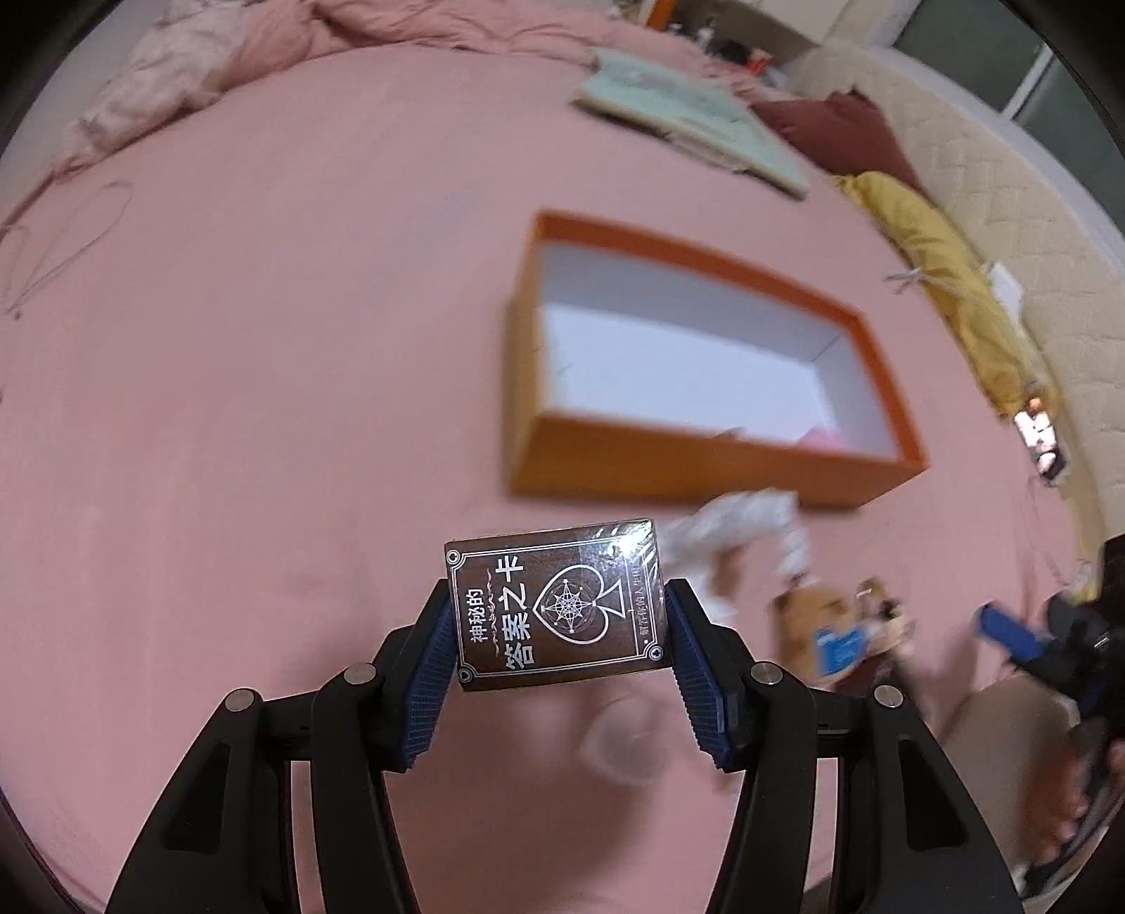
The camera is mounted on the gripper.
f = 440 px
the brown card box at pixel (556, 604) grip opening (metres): 0.049
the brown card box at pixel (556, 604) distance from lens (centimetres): 9.9
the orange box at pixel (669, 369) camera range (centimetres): 24.1
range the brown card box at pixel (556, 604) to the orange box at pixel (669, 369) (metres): 0.181
